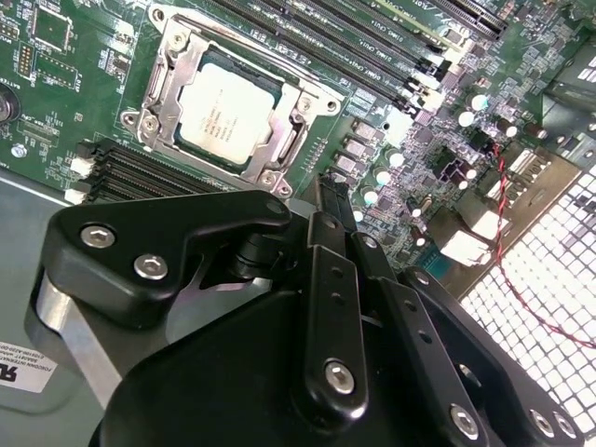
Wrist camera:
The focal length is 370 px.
Say the depth of the spot at 195,19.
[1] 0.346 meters
[2] 0.172 meters
[2] 0.172 meters
Say the depth of the cpu cover near 300,122.
[1] 0.062 meters
[2] 0.035 meters
[3] 0.196 meters
[4] 0.110 meters
[3] 0.196 meters
Say the depth of the spot at 297,196.
[1] 0.447 meters
[2] 0.906 meters
[3] 0.221 meters
[4] 0.109 meters
[3] 0.221 meters
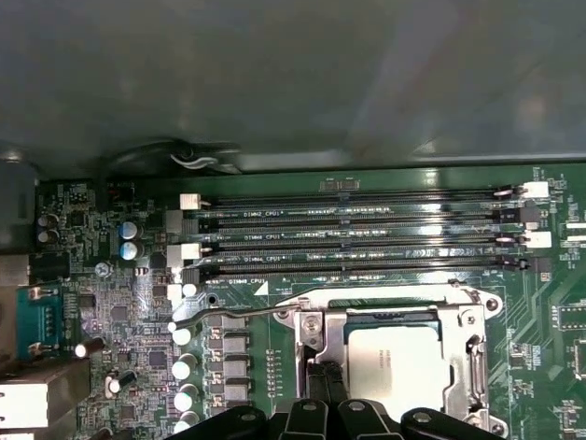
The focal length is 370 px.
Say the depth of the silvery cpu cover near 473,357.
[1] 0.282 meters
[2] 0.158 meters
[3] 0.088 meters
[2] 0.158 meters
Say the depth of the spot at 27,354.
[1] 0.374 meters
[2] 0.159 meters
[3] 0.243 meters
[2] 0.159 meters
Say the depth of the spot at 368,186.
[1] 0.246 meters
[2] 0.537 meters
[3] 0.363 meters
[4] 0.166 meters
[4] 0.166 meters
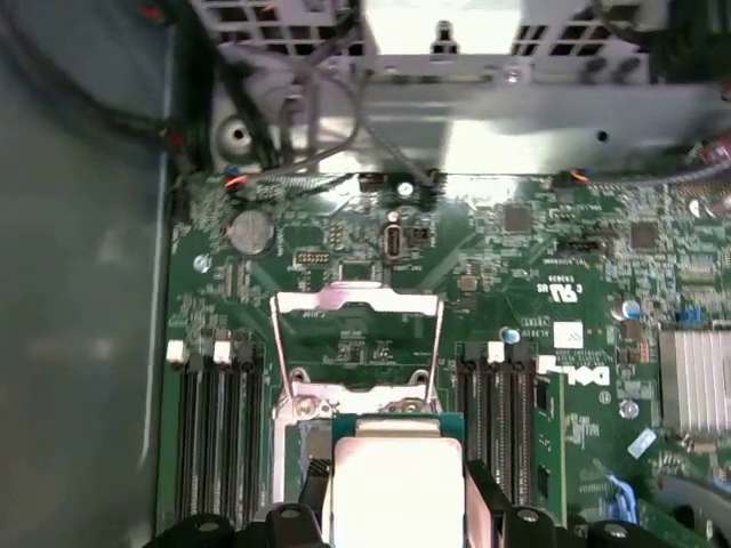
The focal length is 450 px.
Say the depth of the spot at 607,125.
[1] 0.225 meters
[2] 0.125 meters
[1] 0.225 meters
Say the depth of the spot at 411,425.
[1] 0.094 meters
[2] 0.150 meters
[2] 0.150 meters
Say the depth of the spot at 576,440.
[1] 0.199 meters
[2] 0.108 meters
[3] 0.032 meters
[4] 0.059 meters
[1] 0.199 meters
